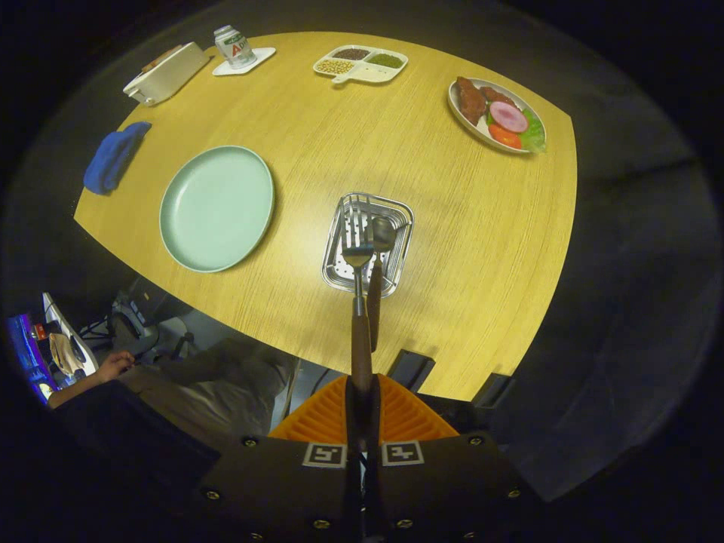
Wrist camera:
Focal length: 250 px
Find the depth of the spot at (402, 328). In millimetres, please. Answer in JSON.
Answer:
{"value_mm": 332}
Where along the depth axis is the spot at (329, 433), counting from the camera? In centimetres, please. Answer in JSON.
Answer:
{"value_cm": 7.6}
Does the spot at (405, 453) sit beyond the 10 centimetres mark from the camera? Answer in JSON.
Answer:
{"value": false}
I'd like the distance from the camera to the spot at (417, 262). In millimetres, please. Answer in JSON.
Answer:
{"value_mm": 331}
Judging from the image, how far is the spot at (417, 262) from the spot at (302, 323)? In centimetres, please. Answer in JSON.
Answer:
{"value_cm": 18.5}
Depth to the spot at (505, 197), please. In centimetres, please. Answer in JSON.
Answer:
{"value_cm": 33.0}
